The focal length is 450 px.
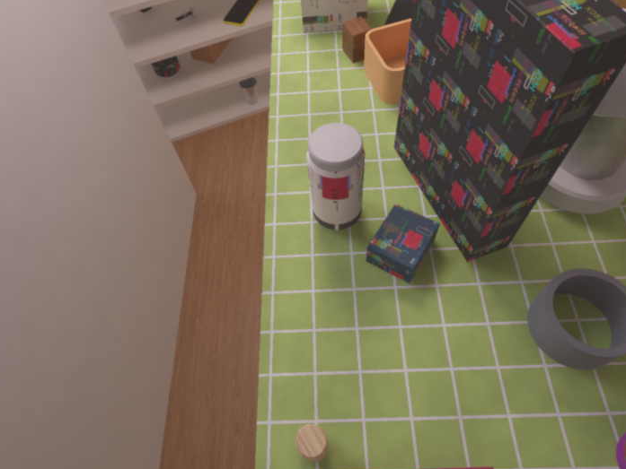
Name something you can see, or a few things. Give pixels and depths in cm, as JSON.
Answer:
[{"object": "block", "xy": [355, 39], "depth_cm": 67.9}, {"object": "jar", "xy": [336, 175], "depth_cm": 46.4}, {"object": "cylinder", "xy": [312, 443], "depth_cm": 39.8}]

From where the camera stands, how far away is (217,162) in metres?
1.545

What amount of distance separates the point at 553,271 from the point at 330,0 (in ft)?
1.720

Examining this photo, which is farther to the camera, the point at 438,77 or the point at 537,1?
the point at 438,77

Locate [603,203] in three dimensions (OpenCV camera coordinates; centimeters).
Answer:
(33.9, -3.7, 52.7)

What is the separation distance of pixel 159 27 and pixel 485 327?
4.448 feet

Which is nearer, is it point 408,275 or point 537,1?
point 537,1

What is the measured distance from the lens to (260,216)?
4.656ft

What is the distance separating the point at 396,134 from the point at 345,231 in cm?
15.2

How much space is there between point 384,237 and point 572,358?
22.0 cm

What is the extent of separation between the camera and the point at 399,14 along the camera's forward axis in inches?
29.92

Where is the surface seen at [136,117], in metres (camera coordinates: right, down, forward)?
(-0.411, -0.274, 1.041)

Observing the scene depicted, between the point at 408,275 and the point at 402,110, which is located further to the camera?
the point at 402,110

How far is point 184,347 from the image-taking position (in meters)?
1.215

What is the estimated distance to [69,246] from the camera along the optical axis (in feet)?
2.458

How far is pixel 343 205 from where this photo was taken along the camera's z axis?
51.0cm

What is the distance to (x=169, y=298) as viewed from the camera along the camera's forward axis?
118.9 centimetres

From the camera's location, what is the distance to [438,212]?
1.819ft
